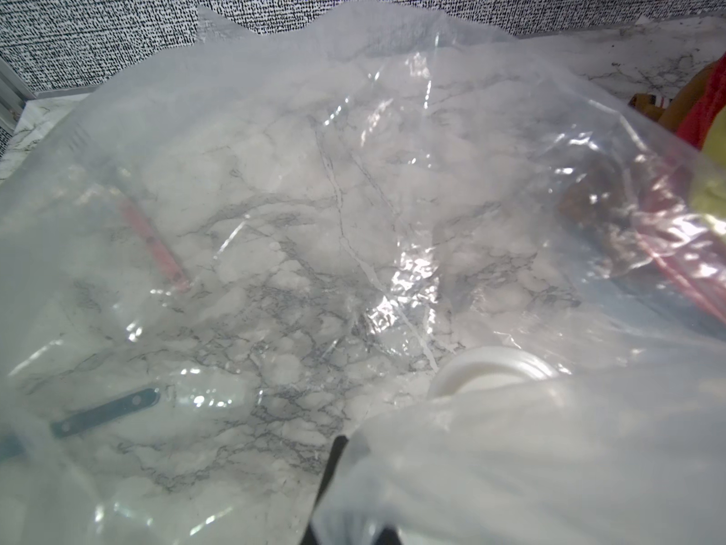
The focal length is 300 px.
**Question:** Distance between point [120, 347] and point [130, 466] please
Report lengths in inches. No need to be exact.
**Answer:** 3 inches

**Question:** Find the depth of point [75, 332]. Report lengths in inches. No need to be exact.
**Answer:** 9 inches

**Question:** Depth estimate for point [120, 347], please. Report lengths in inches. No need to be exact.
**Answer:** 8 inches

**Question:** Which one is more distant from the lens: point [492, 63] or point [130, 466]?
**Answer:** point [492, 63]

